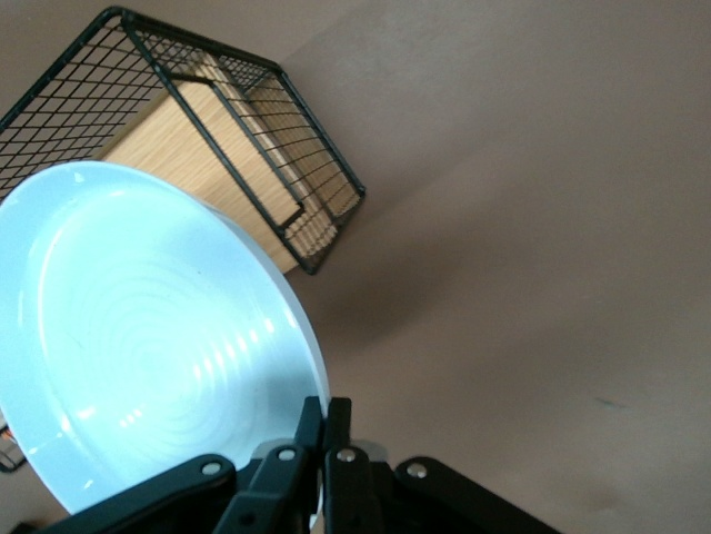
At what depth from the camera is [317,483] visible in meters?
0.126

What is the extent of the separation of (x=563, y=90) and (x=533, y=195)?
0.330 feet

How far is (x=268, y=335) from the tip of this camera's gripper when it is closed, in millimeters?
43

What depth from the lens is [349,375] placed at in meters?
0.541

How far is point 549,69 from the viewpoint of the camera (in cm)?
39.8

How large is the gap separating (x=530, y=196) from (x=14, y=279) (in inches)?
16.58

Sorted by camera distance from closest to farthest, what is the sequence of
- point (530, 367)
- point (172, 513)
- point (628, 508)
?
1. point (172, 513)
2. point (530, 367)
3. point (628, 508)

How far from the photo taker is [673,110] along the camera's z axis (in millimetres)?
396

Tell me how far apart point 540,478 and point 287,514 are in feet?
1.871

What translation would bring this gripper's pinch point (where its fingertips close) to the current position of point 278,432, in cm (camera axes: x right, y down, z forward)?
(-2.3, 0.9, 1.6)

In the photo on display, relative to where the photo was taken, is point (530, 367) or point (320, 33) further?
point (530, 367)

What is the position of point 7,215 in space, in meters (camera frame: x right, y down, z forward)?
(-0.141, -0.021, 0.171)

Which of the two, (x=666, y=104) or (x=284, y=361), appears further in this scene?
(x=666, y=104)

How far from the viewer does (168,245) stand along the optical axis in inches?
6.99

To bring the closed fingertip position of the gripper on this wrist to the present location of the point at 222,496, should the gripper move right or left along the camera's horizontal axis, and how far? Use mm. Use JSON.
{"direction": "left", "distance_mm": 23}

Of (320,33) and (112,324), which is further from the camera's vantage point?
(320,33)

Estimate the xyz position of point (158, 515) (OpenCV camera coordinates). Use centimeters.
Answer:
(-4.5, 5.5, 9.5)

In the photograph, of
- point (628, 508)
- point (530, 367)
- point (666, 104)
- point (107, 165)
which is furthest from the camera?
point (628, 508)

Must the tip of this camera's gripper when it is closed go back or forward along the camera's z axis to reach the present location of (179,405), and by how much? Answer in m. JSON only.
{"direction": "forward", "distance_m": 0.038}

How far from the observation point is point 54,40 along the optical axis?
0.449m

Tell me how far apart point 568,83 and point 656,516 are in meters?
0.547

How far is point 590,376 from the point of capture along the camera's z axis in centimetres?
49.8

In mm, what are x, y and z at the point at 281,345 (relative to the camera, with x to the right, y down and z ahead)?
(-31, 30, 171)

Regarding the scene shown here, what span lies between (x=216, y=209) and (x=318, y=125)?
1.010ft

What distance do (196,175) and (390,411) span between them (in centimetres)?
38.1

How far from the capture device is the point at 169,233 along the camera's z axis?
6.89 inches

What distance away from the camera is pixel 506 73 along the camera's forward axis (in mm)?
405
